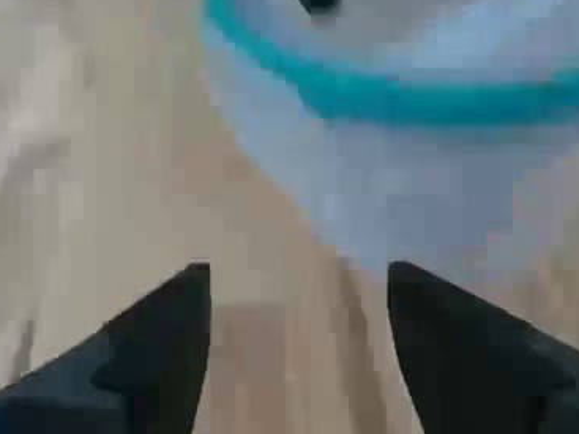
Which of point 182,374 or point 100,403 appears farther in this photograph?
point 182,374

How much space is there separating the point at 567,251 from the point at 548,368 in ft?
0.33

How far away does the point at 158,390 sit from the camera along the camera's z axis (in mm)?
64

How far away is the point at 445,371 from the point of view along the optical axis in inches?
3.31

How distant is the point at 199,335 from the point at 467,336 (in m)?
0.04

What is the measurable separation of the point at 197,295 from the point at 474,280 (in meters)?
0.10

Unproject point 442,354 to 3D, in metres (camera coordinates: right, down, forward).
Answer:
(0.025, 0.022, 0.085)

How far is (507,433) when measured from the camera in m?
0.07

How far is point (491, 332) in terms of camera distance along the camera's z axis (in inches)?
2.96

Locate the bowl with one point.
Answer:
(467, 90)

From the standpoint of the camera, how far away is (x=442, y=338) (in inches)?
3.33

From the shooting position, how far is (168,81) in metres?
0.23

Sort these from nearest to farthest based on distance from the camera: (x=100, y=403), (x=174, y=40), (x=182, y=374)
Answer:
(x=100, y=403)
(x=182, y=374)
(x=174, y=40)

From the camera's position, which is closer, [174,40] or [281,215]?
[281,215]

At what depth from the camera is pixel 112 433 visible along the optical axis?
5.0cm

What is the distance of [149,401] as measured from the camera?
0.200ft

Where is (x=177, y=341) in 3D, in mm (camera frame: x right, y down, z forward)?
(-16, 18, 72)

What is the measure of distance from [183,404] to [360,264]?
0.09 meters
